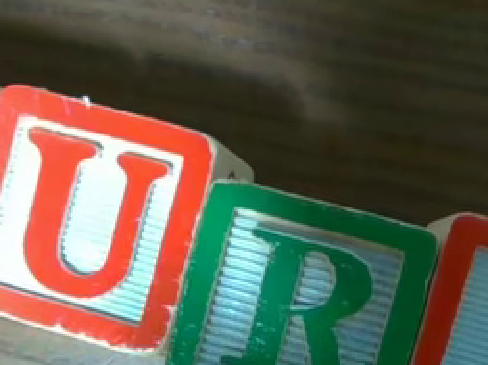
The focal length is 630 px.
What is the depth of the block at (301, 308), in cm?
7.9
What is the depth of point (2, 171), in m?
0.081
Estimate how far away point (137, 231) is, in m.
0.080
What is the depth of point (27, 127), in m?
0.081
